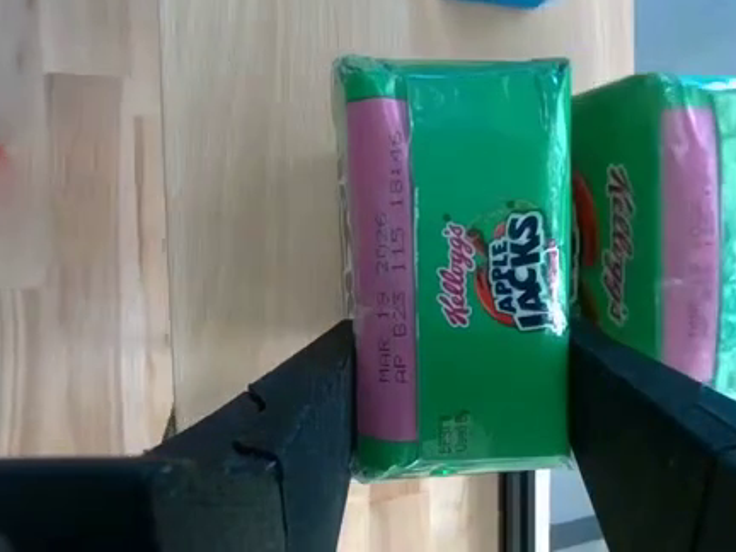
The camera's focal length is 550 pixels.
The camera sees the green printed cardboard cereal box at (454, 126) at a depth of 8.9 centimetres.
The estimated width of the green printed cardboard cereal box at (454, 126) is 3.7 centimetres.
The true length of the green printed cardboard cereal box at (454, 126), not its pixel size, is 6.7 centimetres.
